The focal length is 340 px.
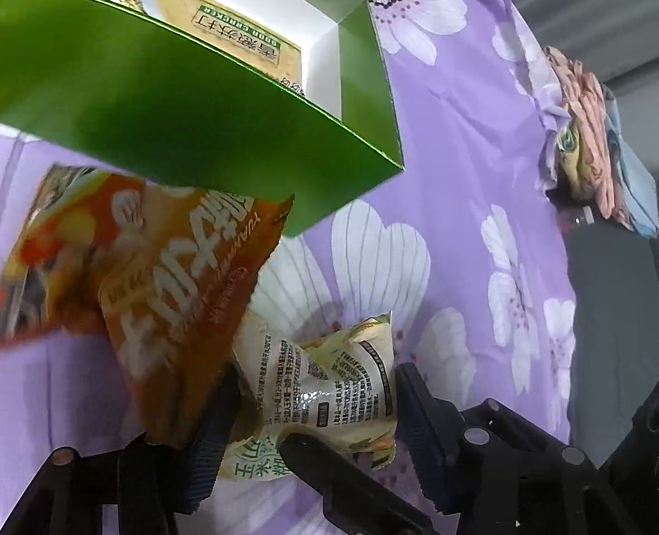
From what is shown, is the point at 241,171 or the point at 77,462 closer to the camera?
the point at 77,462

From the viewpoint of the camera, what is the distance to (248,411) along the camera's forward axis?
0.095 metres

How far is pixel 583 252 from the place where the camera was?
23.17 inches

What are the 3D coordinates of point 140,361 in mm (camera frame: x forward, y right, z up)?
(69, -44, -21)

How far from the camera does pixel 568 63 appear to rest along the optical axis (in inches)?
21.01

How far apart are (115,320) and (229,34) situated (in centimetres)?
18.1

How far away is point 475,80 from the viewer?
426 mm

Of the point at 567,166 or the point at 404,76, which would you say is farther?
the point at 567,166

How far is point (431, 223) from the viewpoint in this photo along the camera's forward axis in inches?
10.71

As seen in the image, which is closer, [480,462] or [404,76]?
[480,462]

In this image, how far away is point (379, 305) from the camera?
0.198 metres

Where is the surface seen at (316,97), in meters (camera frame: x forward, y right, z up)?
(0.206, -0.008, 0.112)

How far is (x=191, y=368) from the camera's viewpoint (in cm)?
7.4

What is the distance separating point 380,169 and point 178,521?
14.9cm

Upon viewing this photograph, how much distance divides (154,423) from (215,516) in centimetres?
6.4

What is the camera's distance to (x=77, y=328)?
3.46 inches

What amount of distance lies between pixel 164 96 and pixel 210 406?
92 mm
